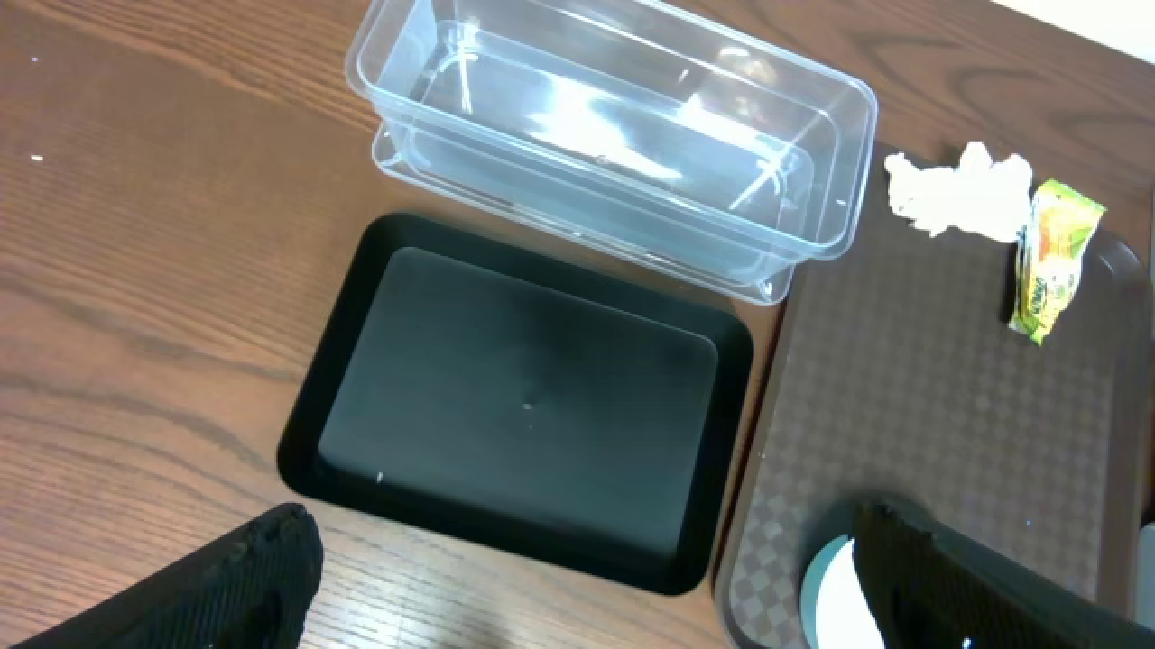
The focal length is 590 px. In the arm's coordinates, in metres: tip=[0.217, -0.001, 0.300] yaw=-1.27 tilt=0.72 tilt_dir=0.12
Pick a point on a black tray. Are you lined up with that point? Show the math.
Black tray: pixel (518, 408)
Where the gripper would land if lowered straight down: (507, 486)
Error right in the image: about 0.007 m
Error up in the image: about 0.051 m
Image right, in the arm's axes = (cos(yaw), sin(yaw)) = (cos(-1.27), sin(-1.27)) = (0.296, -0.955)
Image up, in the arm's axes = (-sin(yaw), cos(yaw)) = (0.955, 0.296)
Move = error right * image right + error up * image up = 0.007 * (0.296, -0.955) + 0.051 * (0.955, 0.296) = (0.051, 0.008) m
New position = tip + move = (0.217, -0.001) + (0.051, 0.008) = (0.268, 0.007) m
Length of the move = sqrt(0.051^2 + 0.008^2) = 0.052 m
Lined up (within 0.02 m)? 0.052 >= 0.02, so no
